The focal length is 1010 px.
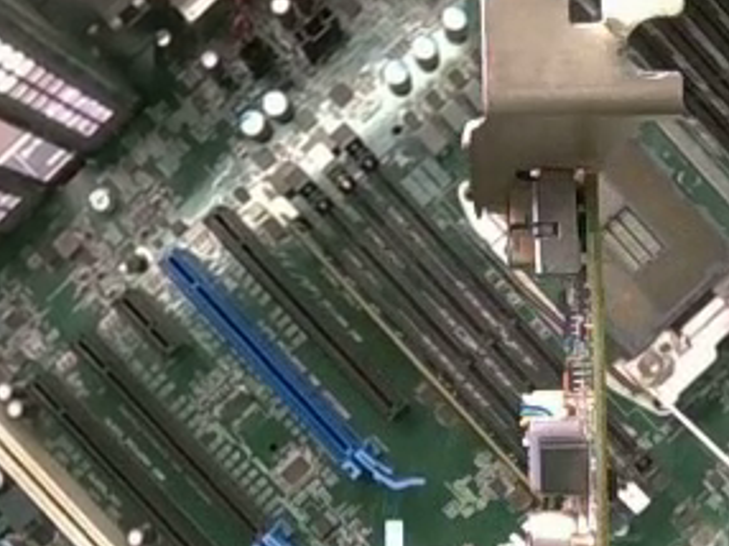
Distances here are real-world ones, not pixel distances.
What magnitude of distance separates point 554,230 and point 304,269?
7.95 inches

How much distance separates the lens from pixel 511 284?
0.333 meters

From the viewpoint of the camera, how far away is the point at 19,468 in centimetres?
33.8

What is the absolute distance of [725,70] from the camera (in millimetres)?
329

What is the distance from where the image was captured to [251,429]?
34.1 centimetres

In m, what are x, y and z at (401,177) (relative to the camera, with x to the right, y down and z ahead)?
(0.013, -0.031, 0.340)

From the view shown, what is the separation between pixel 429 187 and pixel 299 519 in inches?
4.70

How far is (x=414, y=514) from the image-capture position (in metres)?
0.333

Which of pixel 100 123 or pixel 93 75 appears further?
pixel 100 123

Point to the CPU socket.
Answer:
(661,258)

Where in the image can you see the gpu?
(562,404)

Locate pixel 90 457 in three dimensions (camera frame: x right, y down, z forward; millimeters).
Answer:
(-91, 63, 346)

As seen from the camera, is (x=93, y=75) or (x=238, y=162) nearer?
(x=93, y=75)

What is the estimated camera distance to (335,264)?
33.6 centimetres

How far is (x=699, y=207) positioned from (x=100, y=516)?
225mm

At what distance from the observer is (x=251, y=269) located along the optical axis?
1.115 feet

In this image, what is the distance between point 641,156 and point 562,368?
75 millimetres

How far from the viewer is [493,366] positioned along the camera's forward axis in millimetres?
331
